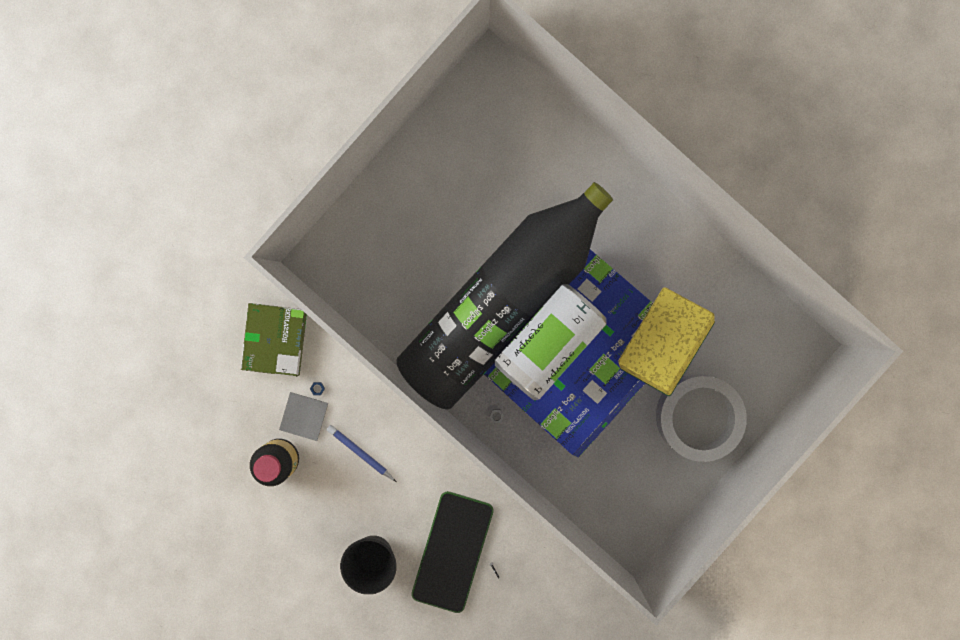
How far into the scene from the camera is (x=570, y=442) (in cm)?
157.5

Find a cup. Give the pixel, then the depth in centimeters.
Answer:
[368,565], 167.6 centimeters

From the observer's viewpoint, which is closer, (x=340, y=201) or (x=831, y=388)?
(x=831, y=388)

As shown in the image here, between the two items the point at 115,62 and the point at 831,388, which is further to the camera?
the point at 115,62

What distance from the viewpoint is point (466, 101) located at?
1.667 metres

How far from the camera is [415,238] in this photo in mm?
1670

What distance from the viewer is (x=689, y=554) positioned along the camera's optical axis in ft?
5.046

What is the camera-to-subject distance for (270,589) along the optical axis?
5.515ft

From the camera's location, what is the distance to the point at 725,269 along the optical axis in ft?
5.483

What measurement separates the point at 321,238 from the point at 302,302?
0.746ft

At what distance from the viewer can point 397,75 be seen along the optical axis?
167.0 centimetres

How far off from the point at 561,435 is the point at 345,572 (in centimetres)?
30.8

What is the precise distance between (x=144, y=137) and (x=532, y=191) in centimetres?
48.7

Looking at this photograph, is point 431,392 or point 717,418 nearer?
point 431,392

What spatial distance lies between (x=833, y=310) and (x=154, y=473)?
0.846 metres

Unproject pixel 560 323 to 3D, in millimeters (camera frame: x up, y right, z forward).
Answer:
(-4, 88, 1475)

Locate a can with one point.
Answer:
(550, 342)

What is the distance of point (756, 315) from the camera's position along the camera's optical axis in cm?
167.2

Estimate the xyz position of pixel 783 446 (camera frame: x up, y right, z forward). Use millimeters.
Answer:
(-145, 349, 1547)
